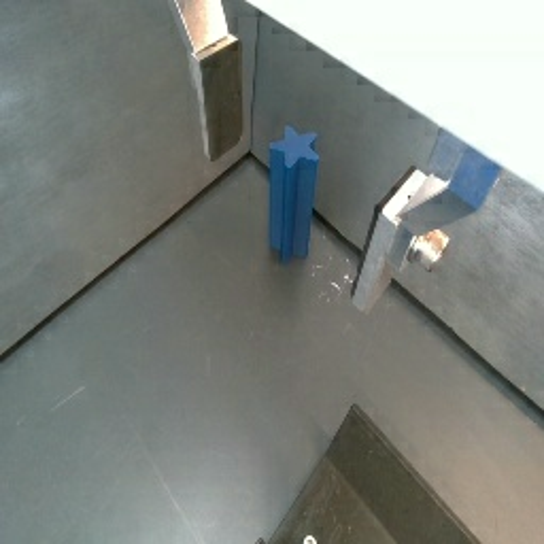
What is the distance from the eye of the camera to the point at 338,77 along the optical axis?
369 millimetres

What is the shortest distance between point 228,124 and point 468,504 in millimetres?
275

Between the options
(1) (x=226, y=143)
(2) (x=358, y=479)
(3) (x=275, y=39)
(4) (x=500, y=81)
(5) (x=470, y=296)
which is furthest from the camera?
(3) (x=275, y=39)

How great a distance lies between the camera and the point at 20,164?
0.304 metres

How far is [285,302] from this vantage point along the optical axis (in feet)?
1.105

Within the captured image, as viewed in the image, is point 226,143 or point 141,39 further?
point 141,39

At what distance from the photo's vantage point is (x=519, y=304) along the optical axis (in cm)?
28.3

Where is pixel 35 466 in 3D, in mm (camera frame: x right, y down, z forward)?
(-187, 117, 267)

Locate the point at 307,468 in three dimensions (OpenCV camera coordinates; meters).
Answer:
(0.033, 0.117, 0.266)

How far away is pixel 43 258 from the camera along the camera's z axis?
1.043 feet

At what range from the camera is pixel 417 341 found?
316 mm

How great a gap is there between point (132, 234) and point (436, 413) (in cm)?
32.5

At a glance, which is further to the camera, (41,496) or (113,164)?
(113,164)

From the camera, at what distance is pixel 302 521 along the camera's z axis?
24.3 centimetres

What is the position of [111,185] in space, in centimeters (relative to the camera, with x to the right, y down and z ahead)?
(-16.1, -6.9, 34.6)

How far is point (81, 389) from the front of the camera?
0.296 meters

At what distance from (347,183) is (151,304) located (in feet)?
0.746

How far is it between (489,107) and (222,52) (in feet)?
0.279

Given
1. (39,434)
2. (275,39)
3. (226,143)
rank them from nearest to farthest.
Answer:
(226,143)
(39,434)
(275,39)

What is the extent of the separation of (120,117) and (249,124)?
0.158 m

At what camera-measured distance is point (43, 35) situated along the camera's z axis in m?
0.309

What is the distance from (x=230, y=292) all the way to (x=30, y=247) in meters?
0.192

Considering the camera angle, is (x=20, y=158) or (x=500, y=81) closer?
(x=500, y=81)
